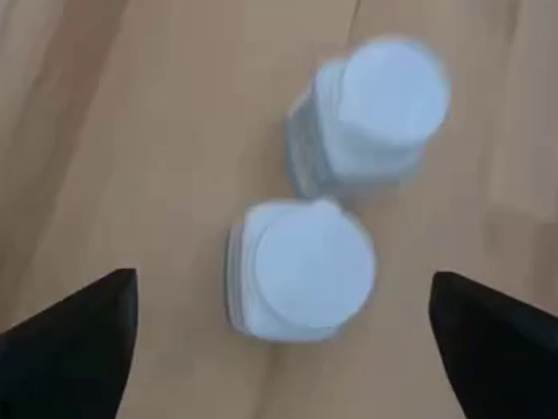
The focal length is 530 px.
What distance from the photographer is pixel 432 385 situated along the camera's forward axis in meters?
0.255

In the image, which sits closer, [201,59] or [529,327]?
[529,327]

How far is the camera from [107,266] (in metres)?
0.230

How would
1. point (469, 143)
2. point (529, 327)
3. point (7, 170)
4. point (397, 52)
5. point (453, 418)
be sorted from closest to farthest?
point (529, 327) < point (397, 52) < point (7, 170) < point (453, 418) < point (469, 143)

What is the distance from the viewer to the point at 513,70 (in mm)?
298

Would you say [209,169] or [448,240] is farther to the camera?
[448,240]

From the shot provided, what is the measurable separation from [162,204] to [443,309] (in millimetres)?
161

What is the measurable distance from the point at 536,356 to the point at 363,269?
91 mm

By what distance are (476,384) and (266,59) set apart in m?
0.206

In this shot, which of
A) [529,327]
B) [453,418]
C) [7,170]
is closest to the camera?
[529,327]

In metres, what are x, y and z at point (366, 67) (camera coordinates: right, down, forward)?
(0.030, -0.049, 0.182)

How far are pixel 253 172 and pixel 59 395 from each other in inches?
7.51

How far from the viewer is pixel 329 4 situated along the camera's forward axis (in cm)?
27.8

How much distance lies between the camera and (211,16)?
0.858 feet

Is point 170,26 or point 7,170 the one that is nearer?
point 7,170

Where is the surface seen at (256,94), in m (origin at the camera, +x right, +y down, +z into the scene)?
(-0.012, -0.057, 0.260)

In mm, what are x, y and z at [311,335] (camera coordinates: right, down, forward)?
(10, 41, 173)

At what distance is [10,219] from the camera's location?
223 millimetres

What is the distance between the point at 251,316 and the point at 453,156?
15.7cm

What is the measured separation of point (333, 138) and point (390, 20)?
0.123m

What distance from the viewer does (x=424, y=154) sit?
0.904ft

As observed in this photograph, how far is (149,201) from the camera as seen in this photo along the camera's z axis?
0.239m

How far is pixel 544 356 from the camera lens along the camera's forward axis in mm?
77
